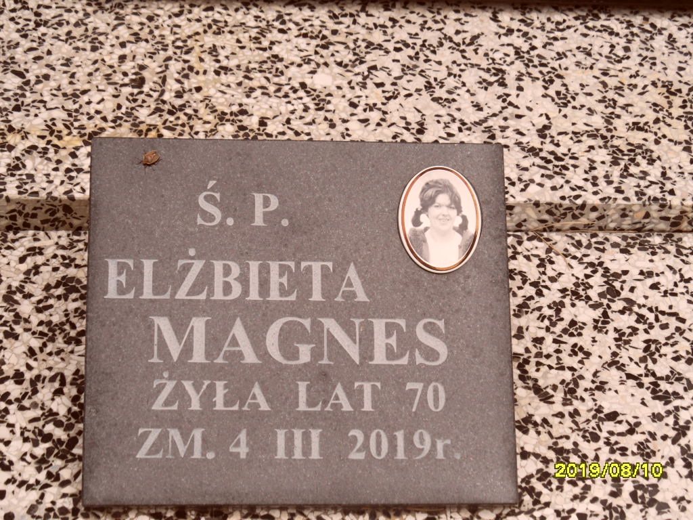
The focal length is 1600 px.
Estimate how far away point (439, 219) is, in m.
1.680
